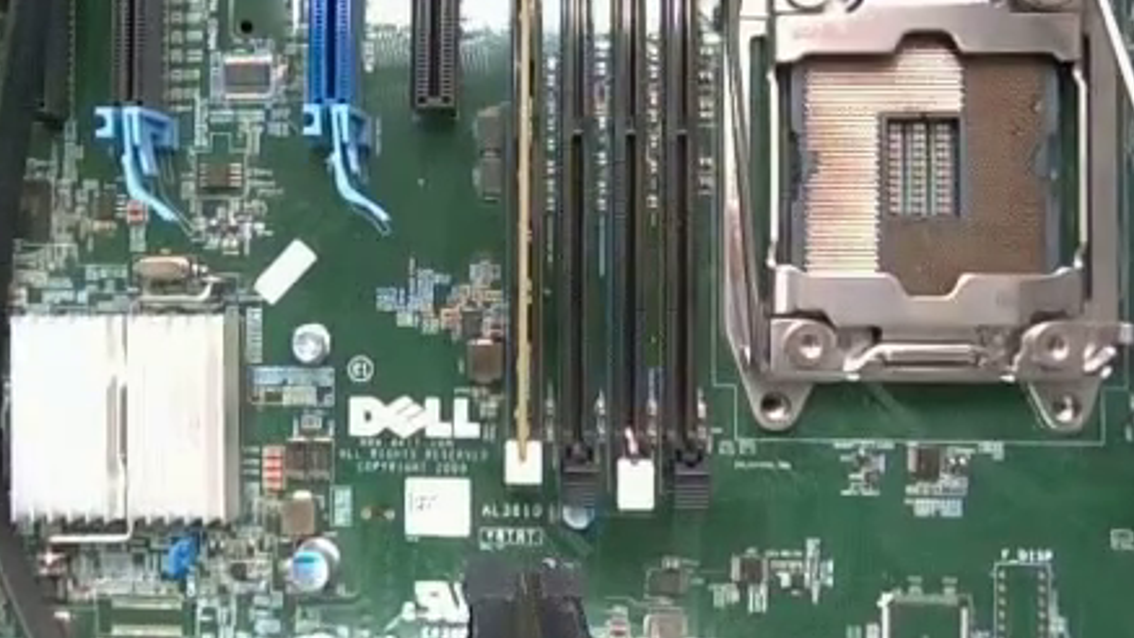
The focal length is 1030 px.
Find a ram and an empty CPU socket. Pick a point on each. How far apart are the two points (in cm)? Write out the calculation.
Ram: at (525, 102), depth ~ 20.3 cm
Empty CPU socket: at (919, 141), depth ~ 20.0 cm
Offset across the image ~ 7.8 cm
Depth offset = 20.3 - 20.0 = 0.3 cm
Straight-line distance = sqrt(offset across the image**2 + depth offset**2) = sqrt(7.8**2 + 0.3**2) = 7.8 cm
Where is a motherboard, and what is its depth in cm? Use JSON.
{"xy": [408, 442], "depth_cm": 20.7}
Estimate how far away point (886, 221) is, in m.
0.199
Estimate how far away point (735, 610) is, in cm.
20.2
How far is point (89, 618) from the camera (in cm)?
21.1
